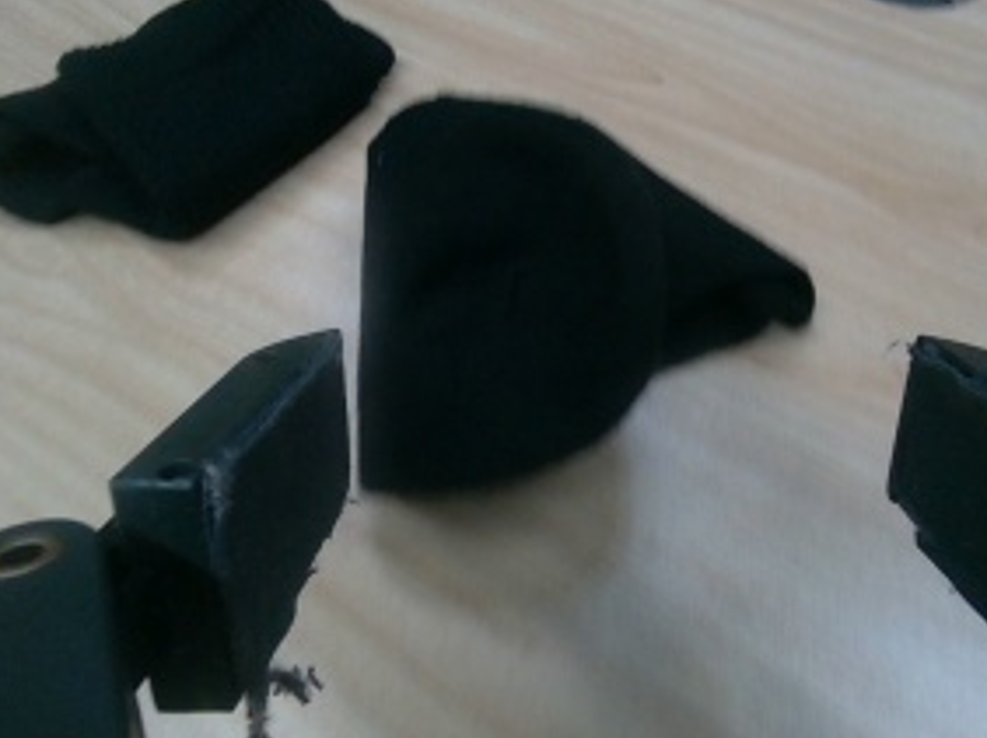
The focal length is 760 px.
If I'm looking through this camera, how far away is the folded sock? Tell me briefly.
Roughly 20 centimetres.
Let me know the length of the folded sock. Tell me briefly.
close to 10 centimetres
